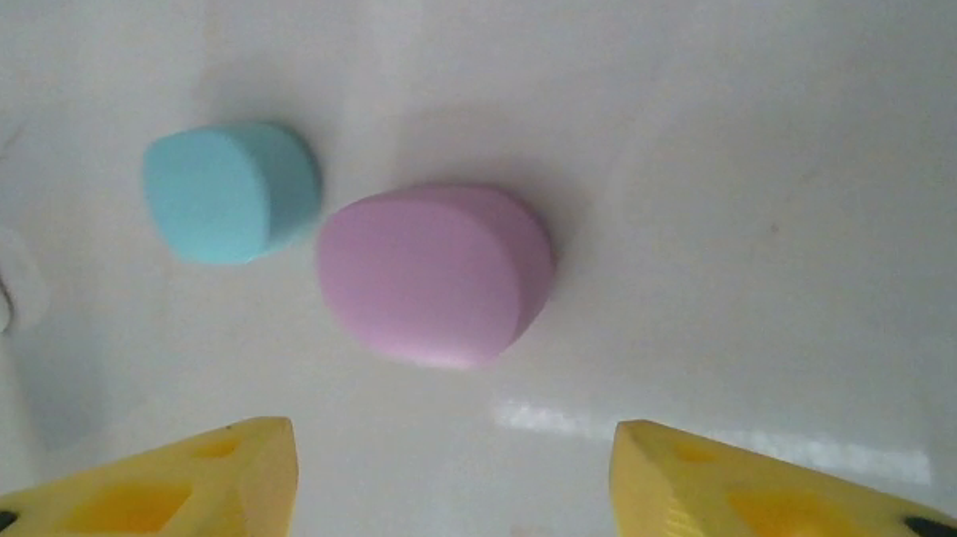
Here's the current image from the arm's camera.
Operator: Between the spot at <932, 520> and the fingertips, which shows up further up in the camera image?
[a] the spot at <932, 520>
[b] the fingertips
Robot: [b]
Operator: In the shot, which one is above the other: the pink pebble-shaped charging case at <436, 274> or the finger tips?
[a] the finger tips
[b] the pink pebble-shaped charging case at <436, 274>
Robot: [b]
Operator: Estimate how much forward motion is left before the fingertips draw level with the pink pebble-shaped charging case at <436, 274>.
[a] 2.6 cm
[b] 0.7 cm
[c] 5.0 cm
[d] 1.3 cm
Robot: [c]
